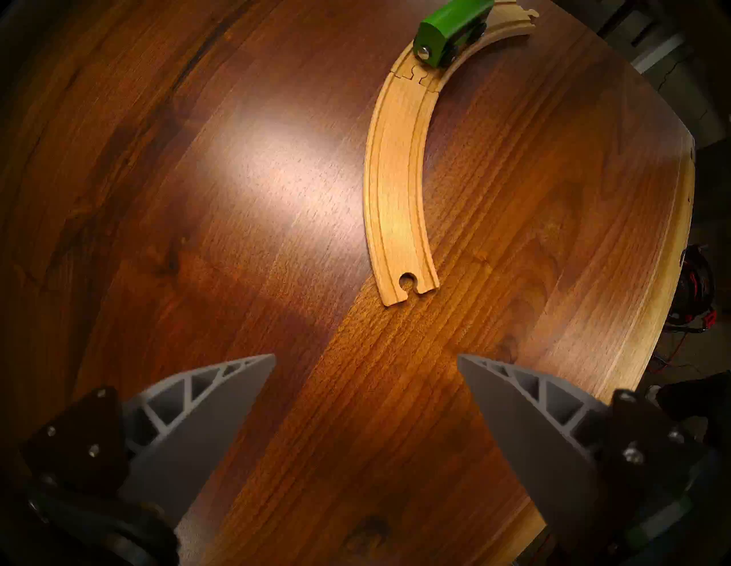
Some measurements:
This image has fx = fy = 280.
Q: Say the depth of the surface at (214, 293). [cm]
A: 18.9 centimeters from the camera.
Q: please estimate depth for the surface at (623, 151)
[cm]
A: Maybe 20.6 centimeters.
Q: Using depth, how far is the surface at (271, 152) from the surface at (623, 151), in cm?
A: Roughly 30.9 centimeters in a straight line.
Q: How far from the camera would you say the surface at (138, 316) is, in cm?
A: It's roughly 18.6 centimeters from the lens.
